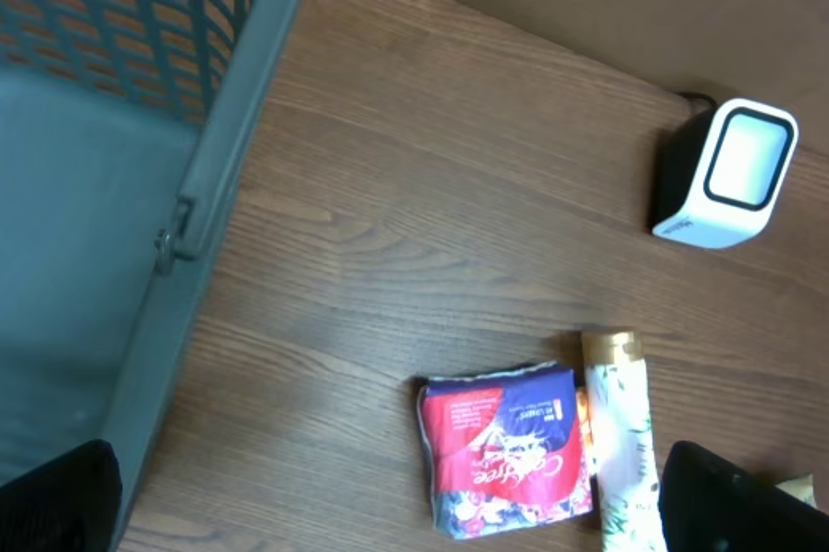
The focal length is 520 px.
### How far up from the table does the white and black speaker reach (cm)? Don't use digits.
nine centimetres

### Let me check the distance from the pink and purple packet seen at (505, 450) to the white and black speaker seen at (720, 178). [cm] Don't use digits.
thirty-two centimetres

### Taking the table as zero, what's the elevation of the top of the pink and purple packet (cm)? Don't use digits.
six centimetres

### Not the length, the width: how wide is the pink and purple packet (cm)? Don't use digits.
thirteen centimetres

